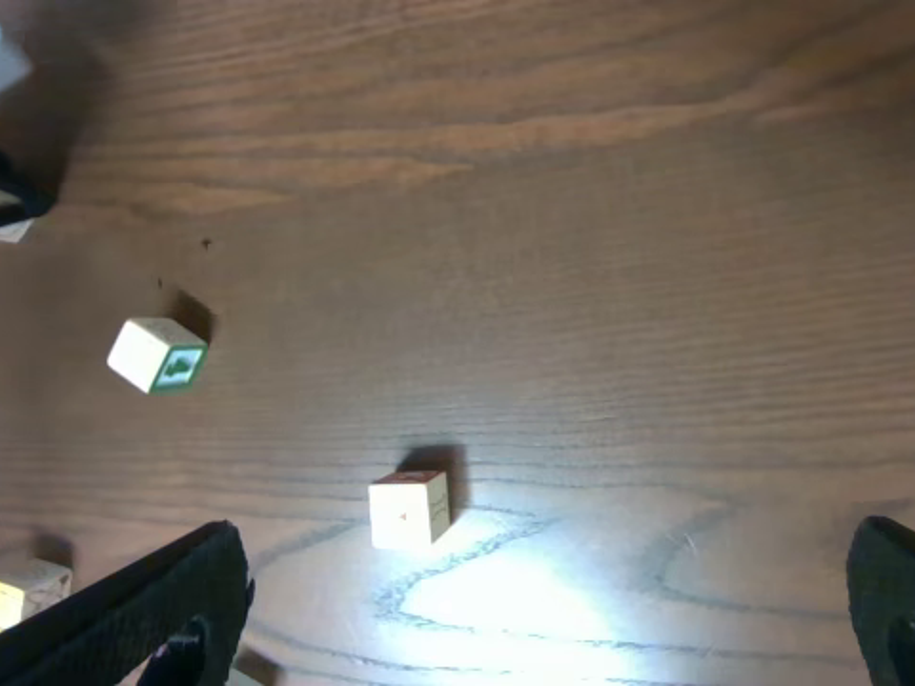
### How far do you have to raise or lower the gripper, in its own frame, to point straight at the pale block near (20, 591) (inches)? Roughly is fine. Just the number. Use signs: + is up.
-8

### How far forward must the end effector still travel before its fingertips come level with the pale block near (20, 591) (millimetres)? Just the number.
179

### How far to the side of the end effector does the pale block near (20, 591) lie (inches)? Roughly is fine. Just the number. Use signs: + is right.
-11

